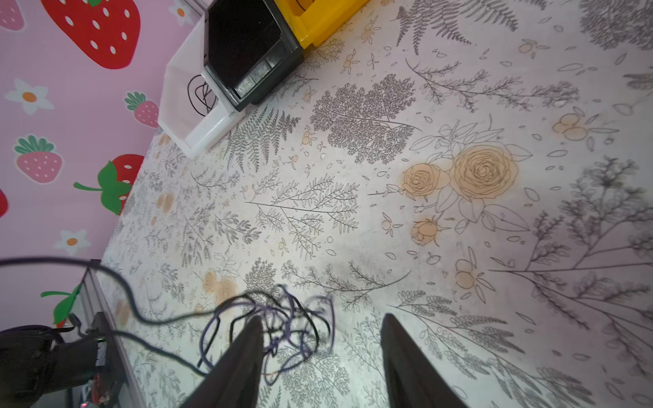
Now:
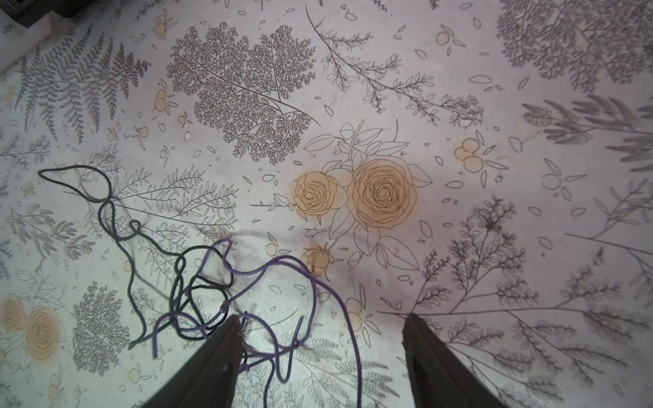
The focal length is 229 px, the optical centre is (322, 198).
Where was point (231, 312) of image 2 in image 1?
[354, 275]
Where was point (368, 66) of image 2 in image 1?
[459, 83]
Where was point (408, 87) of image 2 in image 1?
[497, 89]
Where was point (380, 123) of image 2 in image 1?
[474, 119]
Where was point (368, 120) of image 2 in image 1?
[463, 119]
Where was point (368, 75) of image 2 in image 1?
[459, 89]
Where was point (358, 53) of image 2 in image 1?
[450, 76]
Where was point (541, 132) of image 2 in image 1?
[652, 93]
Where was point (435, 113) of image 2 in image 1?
[527, 101]
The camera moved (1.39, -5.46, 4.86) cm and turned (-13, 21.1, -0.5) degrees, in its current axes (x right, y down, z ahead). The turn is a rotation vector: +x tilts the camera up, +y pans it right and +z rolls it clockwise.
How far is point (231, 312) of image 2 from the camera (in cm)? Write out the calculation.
In image 1: (354, 275)
Lens distortion: small, but non-square pixels can throw off triangulation
Depth by eye ≈ 15.1 cm
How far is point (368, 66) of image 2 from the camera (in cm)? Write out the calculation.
In image 1: (459, 83)
Lens distortion: small, but non-square pixels can throw off triangulation
Depth by eye ≈ 14.4 cm
